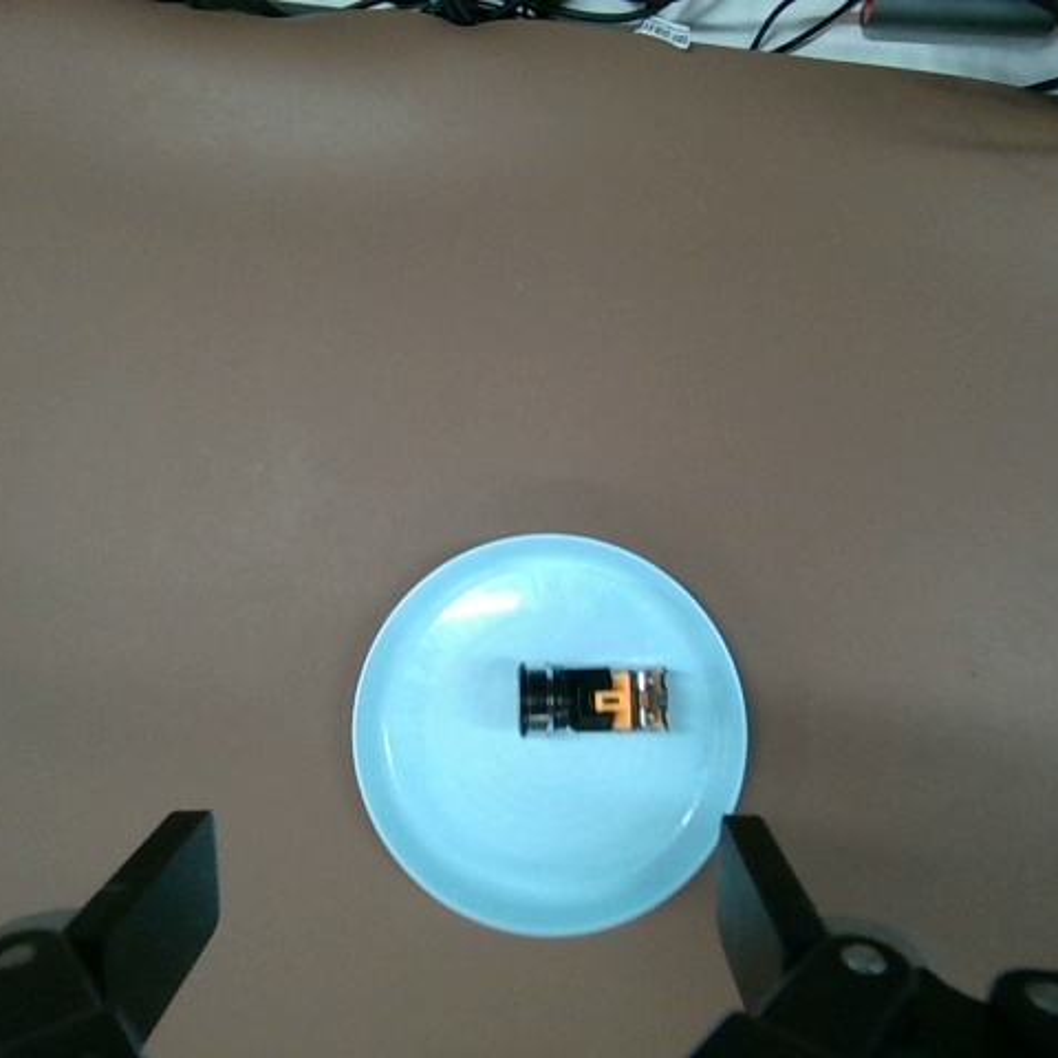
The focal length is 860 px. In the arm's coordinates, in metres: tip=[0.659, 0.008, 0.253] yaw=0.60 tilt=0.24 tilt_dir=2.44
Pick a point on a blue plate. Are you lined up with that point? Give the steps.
Blue plate: at (565, 832)
Going straight down, the gripper lands at: (537, 741)
Offset right in the image ≈ 0.012 m
Offset up in the image ≈ -0.042 m
Image right, in the arm's axes = (cos(yaw), sin(yaw)) = (cos(0.60), sin(0.60)) = (0.825, 0.565)
Image up, in the arm's axes = (-sin(yaw), cos(yaw)) = (-0.565, 0.825)
Move = offset right × image right + offset up × image up = 0.012 × (0.825, 0.565) + (-0.042) × (-0.565, 0.825) = (0.034, -0.028) m
New position = tip + move = (0.659, 0.008) + (0.034, -0.028) = (0.693, -0.020) m
Length of the move = √(0.034² + (-0.028)²) = 0.044 m
Lined up (within 0.02 m)? 0.044 ≥ 0.02, so no
